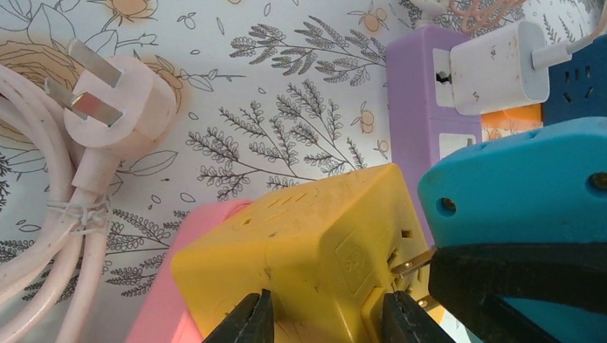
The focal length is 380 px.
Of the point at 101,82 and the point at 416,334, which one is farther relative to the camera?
the point at 101,82

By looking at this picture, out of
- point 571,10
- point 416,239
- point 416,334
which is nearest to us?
point 416,334

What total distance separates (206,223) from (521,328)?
0.364 feet

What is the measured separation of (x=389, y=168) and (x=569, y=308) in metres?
0.060

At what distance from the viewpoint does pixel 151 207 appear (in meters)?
0.163

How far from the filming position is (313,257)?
0.282ft

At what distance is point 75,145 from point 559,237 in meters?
0.157

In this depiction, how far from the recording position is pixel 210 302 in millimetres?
112

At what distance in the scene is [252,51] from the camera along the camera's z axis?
0.192 meters

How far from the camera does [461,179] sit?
0.095 metres

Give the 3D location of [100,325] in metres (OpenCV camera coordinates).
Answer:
(-0.080, 0.060, 0.150)

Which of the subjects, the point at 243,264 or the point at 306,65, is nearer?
the point at 243,264

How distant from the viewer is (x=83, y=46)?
12.9 centimetres

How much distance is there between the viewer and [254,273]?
0.097 metres

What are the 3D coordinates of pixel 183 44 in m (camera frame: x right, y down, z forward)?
(-0.054, -0.058, 0.175)

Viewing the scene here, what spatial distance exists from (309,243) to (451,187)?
0.040 metres

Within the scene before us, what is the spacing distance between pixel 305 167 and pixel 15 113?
0.123 m

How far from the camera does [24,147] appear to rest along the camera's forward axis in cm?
14.3

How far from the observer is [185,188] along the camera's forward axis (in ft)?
0.558

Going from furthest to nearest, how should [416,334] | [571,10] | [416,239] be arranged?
1. [571,10]
2. [416,239]
3. [416,334]

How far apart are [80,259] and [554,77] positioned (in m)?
0.303

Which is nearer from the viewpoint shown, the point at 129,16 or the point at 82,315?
the point at 82,315

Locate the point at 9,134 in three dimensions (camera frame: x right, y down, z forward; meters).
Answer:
(-0.107, -0.013, 0.141)
